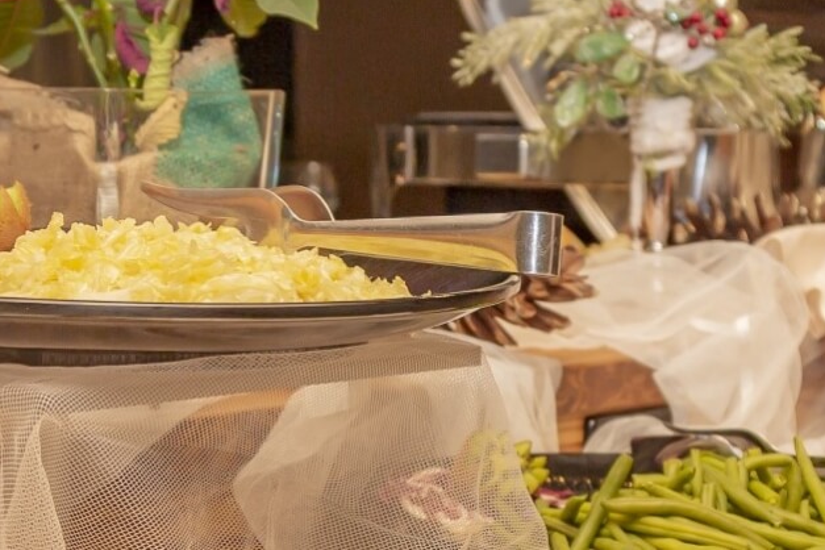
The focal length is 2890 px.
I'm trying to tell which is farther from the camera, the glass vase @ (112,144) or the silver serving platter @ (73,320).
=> the glass vase
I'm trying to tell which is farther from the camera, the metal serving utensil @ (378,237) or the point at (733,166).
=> the point at (733,166)
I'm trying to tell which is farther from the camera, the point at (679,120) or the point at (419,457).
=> the point at (679,120)
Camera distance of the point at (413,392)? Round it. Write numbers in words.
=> four feet
